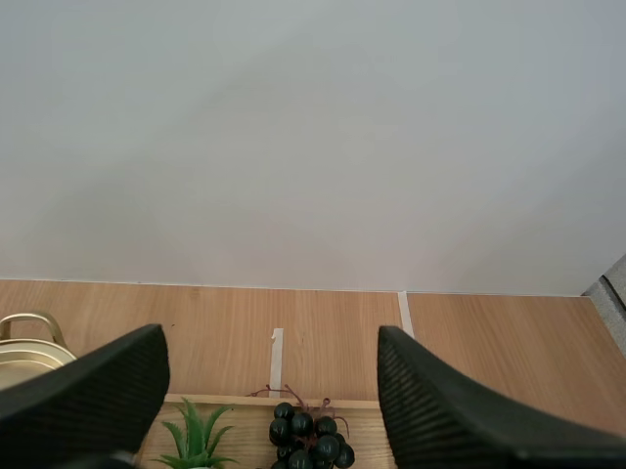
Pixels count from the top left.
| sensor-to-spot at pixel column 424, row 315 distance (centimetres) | 49.7 |
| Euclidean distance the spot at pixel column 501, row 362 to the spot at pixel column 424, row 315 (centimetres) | 10.4 |
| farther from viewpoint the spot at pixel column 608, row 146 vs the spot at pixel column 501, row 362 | spot at pixel column 501, row 362 |
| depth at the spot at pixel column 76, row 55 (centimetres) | 27.6 |
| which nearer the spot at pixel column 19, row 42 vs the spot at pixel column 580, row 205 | spot at pixel column 19, row 42 |
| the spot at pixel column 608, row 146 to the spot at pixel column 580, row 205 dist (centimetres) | 7.7 |
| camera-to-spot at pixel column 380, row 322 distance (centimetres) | 48.6 |
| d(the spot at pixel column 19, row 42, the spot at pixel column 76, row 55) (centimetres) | 3.8 |
